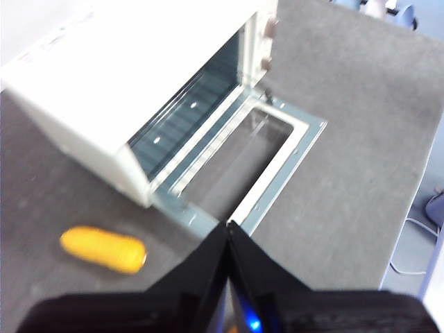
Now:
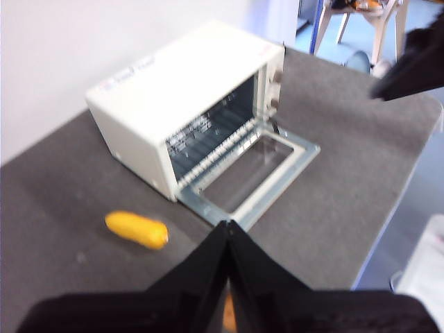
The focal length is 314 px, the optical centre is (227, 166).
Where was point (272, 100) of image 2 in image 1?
[263, 60]
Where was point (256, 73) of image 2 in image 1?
[242, 27]
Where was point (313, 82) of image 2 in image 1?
[308, 30]
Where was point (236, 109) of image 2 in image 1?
[216, 74]
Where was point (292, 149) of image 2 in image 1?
[292, 127]
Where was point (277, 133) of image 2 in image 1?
[271, 104]
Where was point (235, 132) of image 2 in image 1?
[217, 108]
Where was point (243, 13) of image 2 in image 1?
out of view
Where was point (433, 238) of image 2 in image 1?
out of view
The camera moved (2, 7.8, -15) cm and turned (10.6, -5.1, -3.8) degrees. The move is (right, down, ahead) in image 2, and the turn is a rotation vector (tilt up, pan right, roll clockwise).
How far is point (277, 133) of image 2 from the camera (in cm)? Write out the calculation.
In image 1: (271, 104)
Lens distortion: small
With the camera's turn undone = (271, 104) rotated by (-10.6, 5.1, 3.8) degrees = (301, 166)
Shift in y = 166 - 133 = 33 px
Pixels from centre = 166 - 166 = 0 px
Depth = (focal length * move down - pixels from centre * move ahead) / shift = (314 * 7.8 - 0 * (-15)) / 33 = (2449.2 - 0) / 33 = 2449.2 / 33 = 74.2 cm
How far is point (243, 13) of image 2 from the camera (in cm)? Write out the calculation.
In image 1: out of view, so can't triangulate
Estimated depth ~ 122.9 cm
